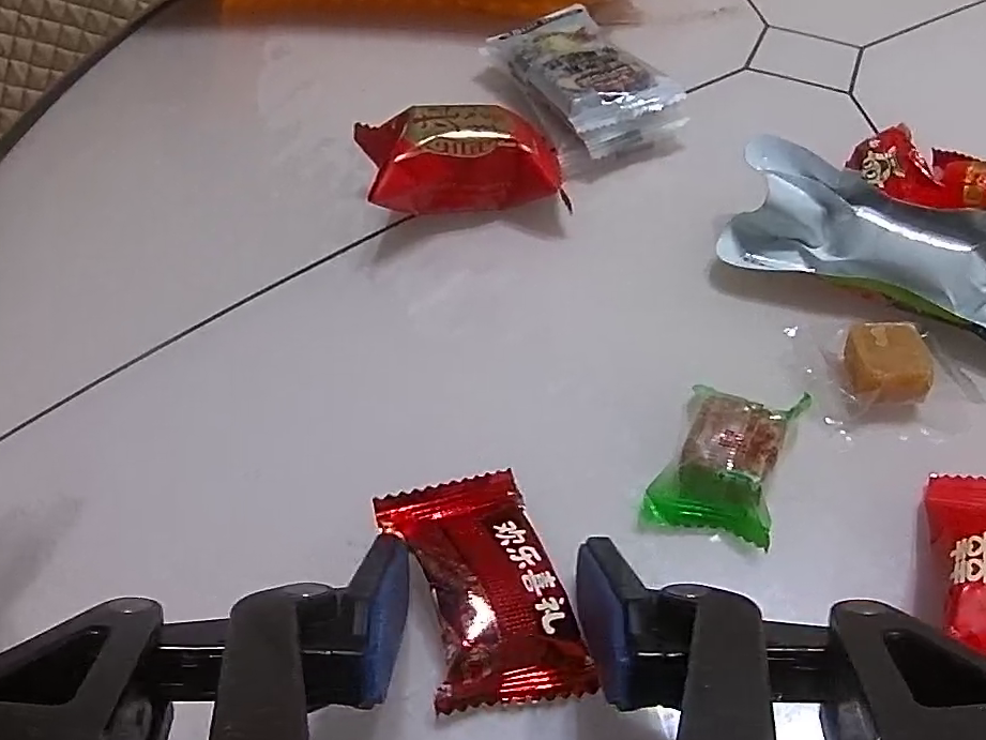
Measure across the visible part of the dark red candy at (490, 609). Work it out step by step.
Real size ≈ 5.0 cm
Edges: (449, 482), (521, 705)
Size in the image = √((521 - 449)² + (705 - 482)²) = 234 px
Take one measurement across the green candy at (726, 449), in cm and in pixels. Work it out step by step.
Real size ≈ 3.3 cm
Edges: (703, 532), (741, 397)
Size in the image = √((741 - 703)² + (532 - 397)²) = 140 px
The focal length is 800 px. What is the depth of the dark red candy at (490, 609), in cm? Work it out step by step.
Distance = focal length × real size / size in the image = 800 × 5.0 / 234 = 17.1 cm
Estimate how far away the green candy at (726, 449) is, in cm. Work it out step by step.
Distance = focal length × real size / size in the image = 800 × 3.3 / 140 = 18.9 cm
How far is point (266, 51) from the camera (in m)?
0.365
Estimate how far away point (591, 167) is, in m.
0.271
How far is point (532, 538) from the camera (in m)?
0.167
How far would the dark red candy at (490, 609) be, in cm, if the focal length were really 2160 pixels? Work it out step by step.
Distance = focal length × real size / size in the image = 2160 × 5.0 / 234 = 46.2 cm
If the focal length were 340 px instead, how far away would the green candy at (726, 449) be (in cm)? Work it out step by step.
Distance = focal length × real size / size in the image = 340 × 3.3 / 140 = 8.0 cm
